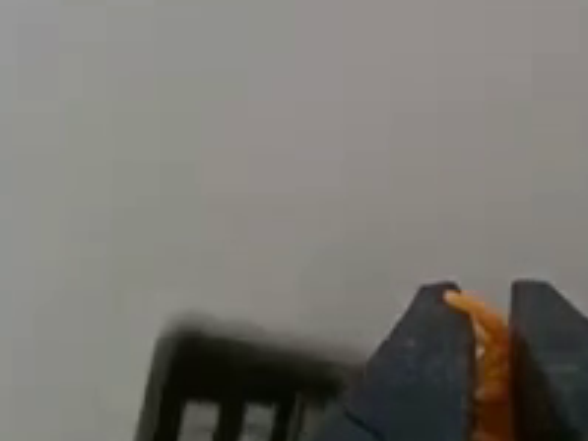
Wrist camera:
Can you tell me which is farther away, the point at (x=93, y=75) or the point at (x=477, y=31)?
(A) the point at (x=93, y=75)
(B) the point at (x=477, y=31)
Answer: A
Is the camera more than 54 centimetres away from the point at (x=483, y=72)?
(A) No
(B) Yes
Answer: A
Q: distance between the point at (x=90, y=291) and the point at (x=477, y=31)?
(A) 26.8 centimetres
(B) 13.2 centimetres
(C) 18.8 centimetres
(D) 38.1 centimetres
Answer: B
